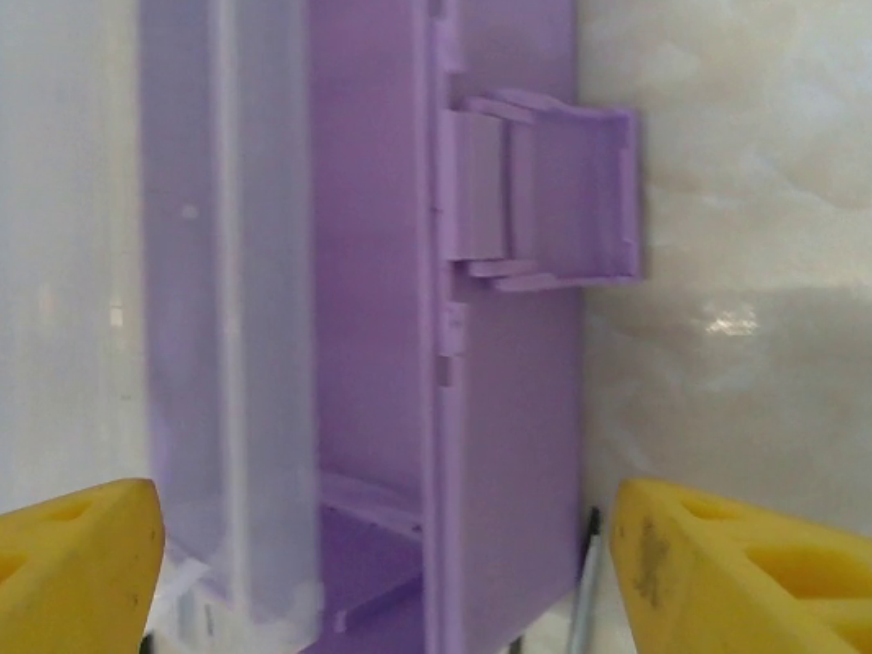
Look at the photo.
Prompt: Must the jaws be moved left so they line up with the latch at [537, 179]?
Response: No.

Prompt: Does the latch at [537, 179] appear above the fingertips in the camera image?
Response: Yes.

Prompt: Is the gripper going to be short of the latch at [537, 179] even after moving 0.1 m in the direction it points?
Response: No.

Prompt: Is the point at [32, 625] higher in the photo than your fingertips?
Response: No.

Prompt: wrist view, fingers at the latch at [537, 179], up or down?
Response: up

